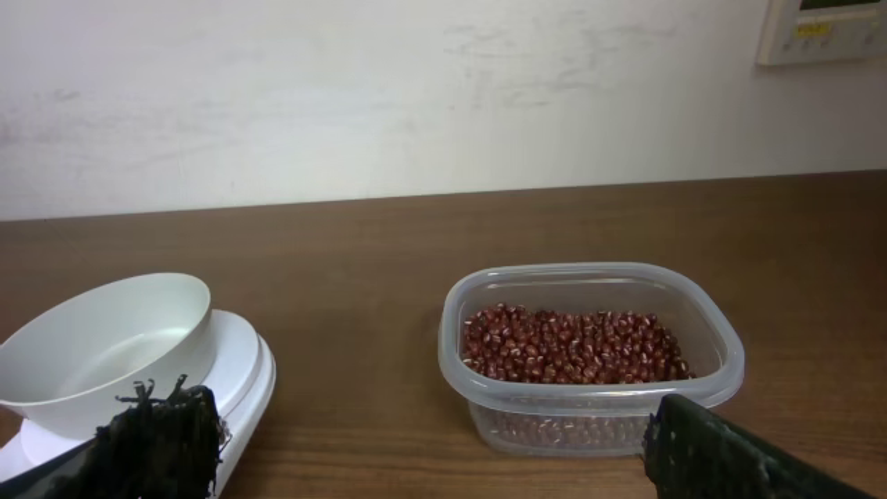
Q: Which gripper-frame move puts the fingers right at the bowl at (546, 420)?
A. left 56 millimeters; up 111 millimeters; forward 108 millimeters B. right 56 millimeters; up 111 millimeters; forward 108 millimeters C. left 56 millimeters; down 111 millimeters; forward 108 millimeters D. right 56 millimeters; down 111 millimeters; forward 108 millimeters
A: D
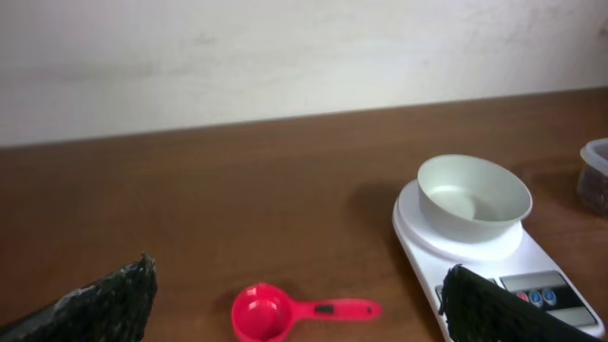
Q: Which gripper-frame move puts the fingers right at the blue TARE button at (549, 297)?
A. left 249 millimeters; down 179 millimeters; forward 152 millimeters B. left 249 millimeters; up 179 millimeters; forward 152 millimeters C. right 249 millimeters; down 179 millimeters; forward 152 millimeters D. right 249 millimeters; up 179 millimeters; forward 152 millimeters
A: C
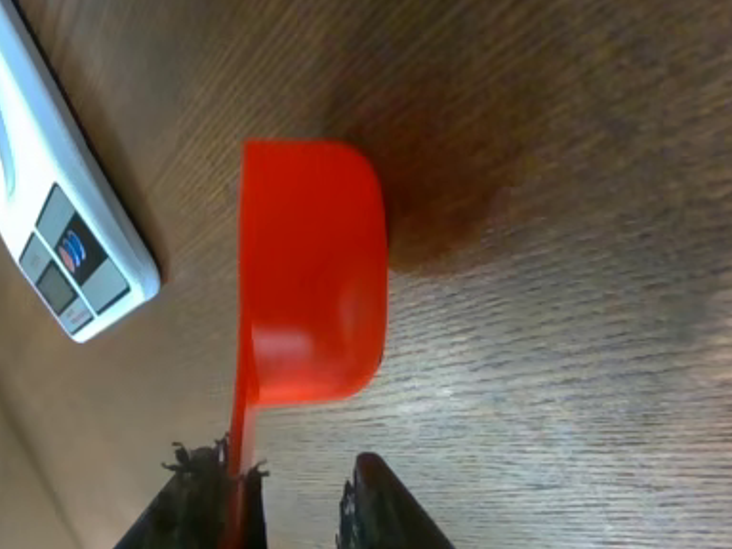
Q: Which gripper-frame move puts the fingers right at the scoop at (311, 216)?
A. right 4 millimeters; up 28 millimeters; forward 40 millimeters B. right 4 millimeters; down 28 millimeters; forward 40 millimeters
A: A
